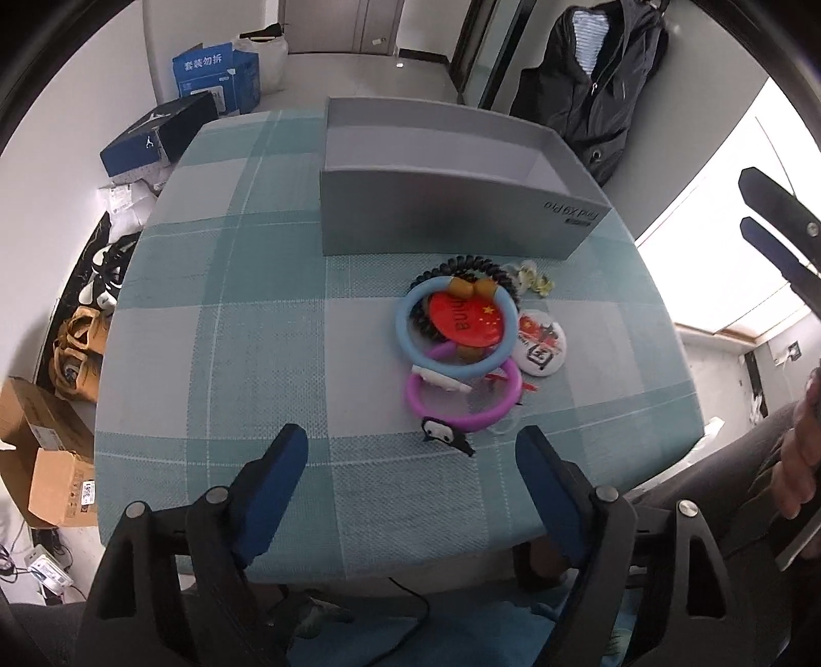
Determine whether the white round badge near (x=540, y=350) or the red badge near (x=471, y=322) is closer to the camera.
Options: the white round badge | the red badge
the red badge
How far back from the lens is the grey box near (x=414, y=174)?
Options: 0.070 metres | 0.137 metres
0.137 metres
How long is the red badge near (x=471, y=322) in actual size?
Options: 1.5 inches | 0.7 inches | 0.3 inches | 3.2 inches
1.5 inches
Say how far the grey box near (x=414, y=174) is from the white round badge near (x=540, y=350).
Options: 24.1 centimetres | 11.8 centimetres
11.8 centimetres
